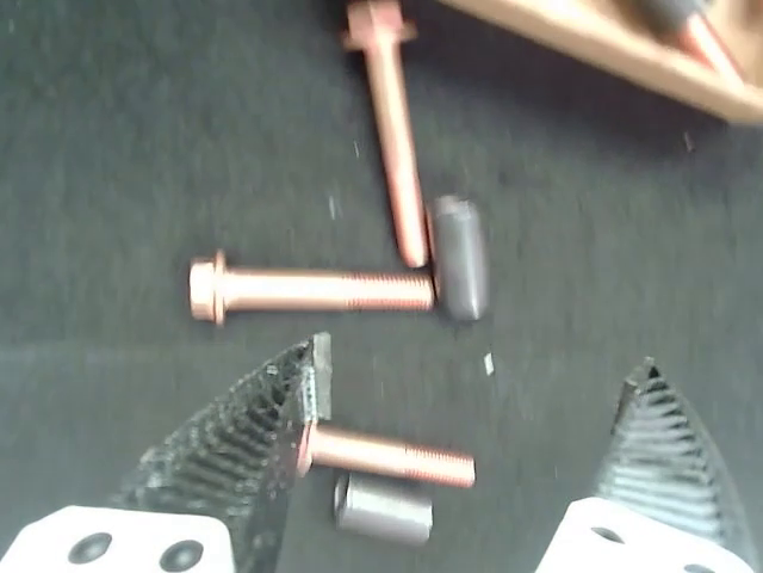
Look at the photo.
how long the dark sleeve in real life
It measures roughly 3.5 centimetres.
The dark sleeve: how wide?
1.4 centimetres
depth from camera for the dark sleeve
Maybe 14.9 centimetres.
